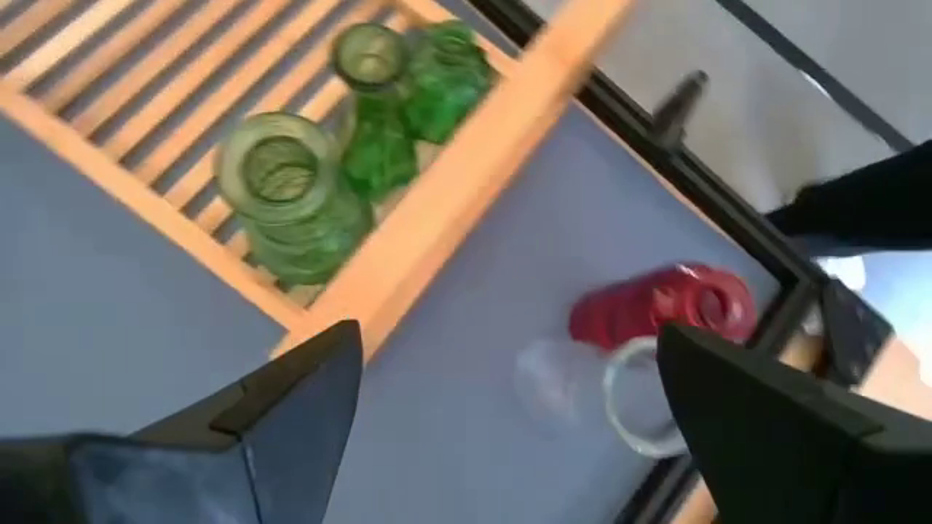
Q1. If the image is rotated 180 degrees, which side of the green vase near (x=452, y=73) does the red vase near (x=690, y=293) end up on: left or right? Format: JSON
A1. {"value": "left"}

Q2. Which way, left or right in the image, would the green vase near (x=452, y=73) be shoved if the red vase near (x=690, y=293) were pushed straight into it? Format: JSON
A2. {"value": "left"}

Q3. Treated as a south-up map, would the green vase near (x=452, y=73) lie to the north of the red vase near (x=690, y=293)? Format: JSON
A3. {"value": "no"}

